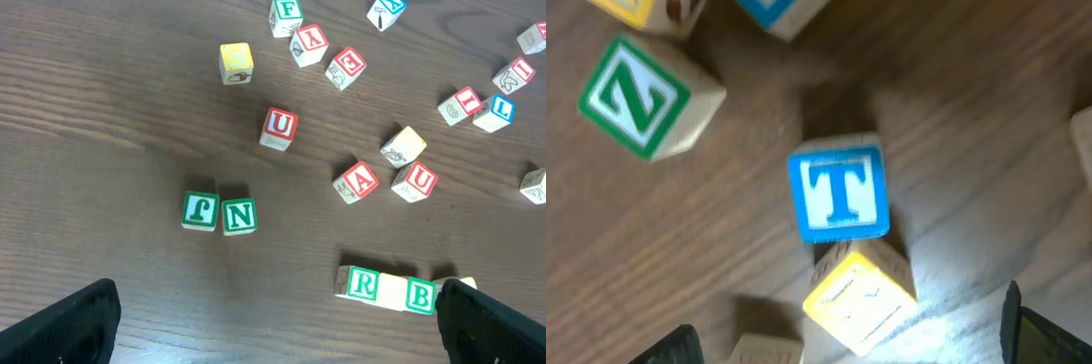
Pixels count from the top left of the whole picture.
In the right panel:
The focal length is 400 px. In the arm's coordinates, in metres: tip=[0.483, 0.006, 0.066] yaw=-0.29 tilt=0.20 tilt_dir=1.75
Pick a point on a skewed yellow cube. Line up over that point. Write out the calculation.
Skewed yellow cube: at (860, 297)
Spot straight below the gripper: (854, 275)
Offset right in the picture ≈ 0.002 m
Offset up in the picture ≈ -0.008 m
Picture right, in the arm's axes = (cos(yaw), sin(yaw)) = (cos(-0.29), sin(-0.29)) = (0.958, -0.286)
Picture up, in the arm's axes = (-sin(yaw), cos(yaw)) = (0.286, 0.958)
Move = offset right * picture right + offset up * picture up = 0.002 * (0.958, -0.286) + (-0.008) * (0.286, 0.958) = (0.000, -0.008) m
Target = tip + move = (0.483, 0.006) + (0.000, -0.008) = (0.483, -0.002) m
Distance to move = sqrt(0.000^2 + (-0.008)^2) = 0.008 m
Lined up already (within 0.02 m)? 0.008 < 0.02, so yes
